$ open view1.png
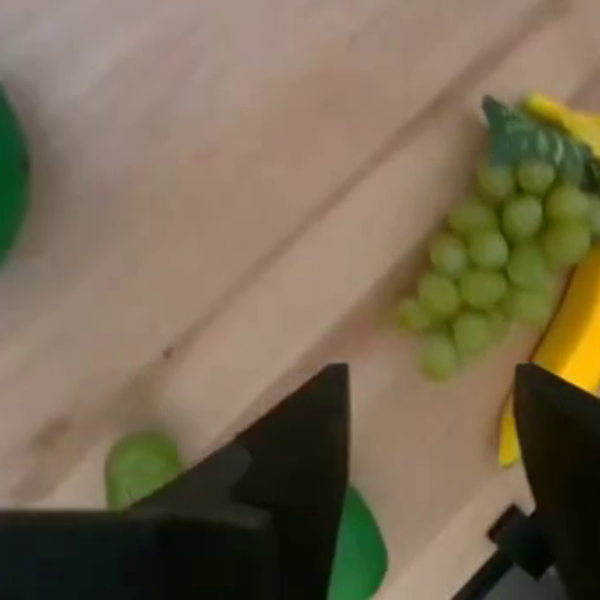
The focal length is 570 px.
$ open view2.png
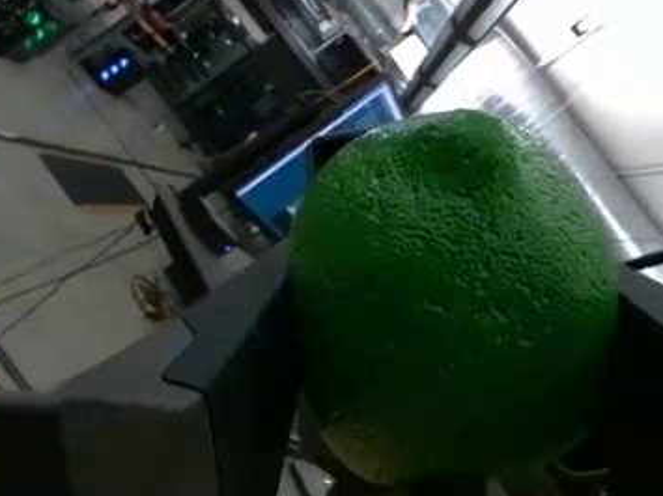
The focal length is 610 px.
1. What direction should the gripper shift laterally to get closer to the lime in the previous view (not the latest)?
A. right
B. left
B. left
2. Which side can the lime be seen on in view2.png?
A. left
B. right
B. right
